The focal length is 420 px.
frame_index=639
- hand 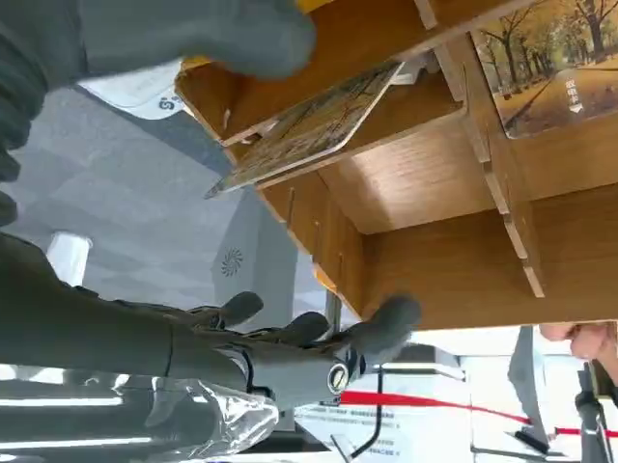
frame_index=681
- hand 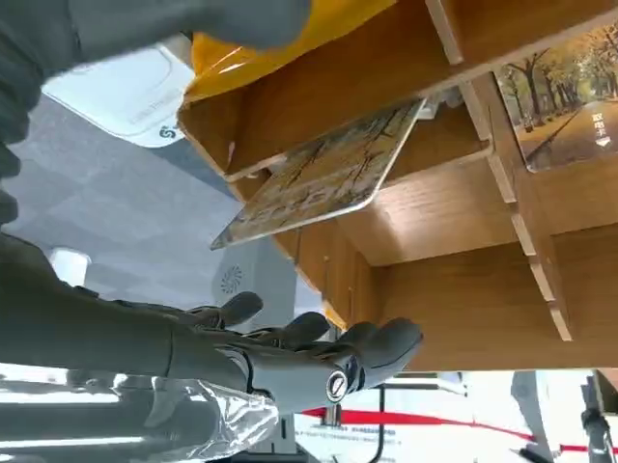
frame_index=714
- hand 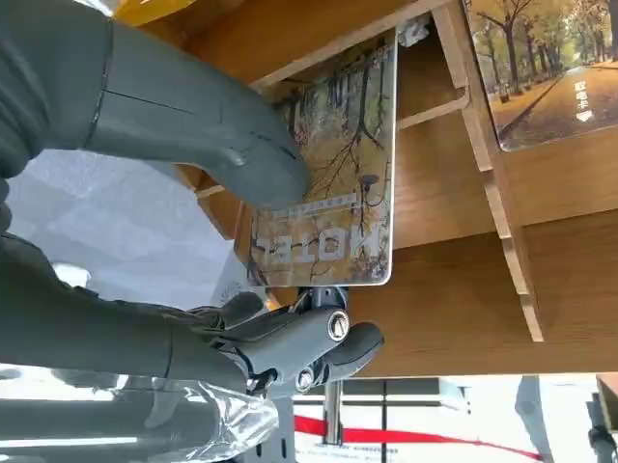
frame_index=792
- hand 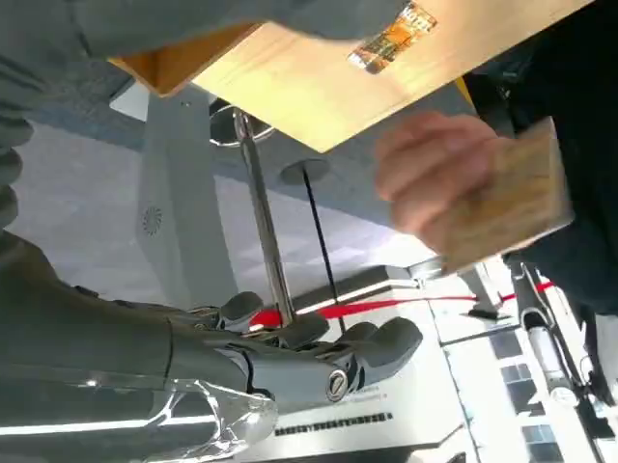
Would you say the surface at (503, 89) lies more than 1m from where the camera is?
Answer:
No.
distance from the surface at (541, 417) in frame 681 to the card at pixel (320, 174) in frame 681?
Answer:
3.298m.
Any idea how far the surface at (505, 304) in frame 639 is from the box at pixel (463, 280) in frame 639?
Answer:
0.024m.
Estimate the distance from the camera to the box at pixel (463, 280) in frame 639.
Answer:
0.214m.
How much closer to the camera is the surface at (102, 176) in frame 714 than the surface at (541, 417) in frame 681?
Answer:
1.078m.
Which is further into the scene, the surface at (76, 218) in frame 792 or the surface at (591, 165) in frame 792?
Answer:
The surface at (76, 218) in frame 792.
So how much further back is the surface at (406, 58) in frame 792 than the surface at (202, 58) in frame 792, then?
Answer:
0.232m.
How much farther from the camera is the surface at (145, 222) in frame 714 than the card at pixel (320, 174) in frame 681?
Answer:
1.850m.
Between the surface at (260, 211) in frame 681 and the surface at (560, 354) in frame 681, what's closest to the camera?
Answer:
The surface at (260, 211) in frame 681.
